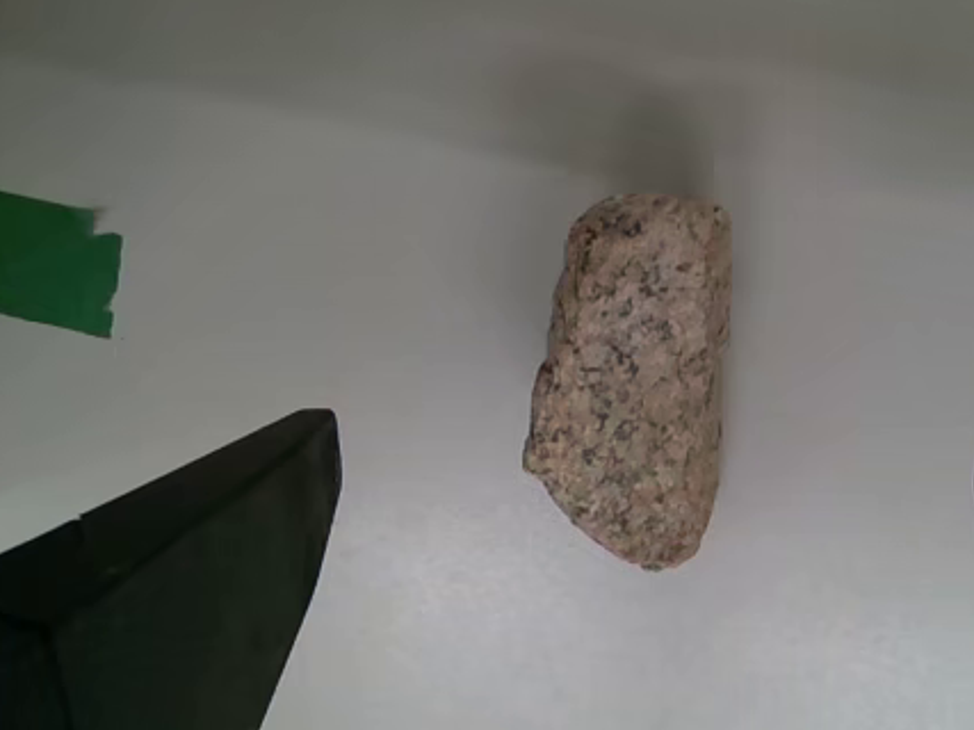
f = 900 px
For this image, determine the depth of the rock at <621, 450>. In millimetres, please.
142 millimetres.

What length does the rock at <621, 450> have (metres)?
0.059 metres.

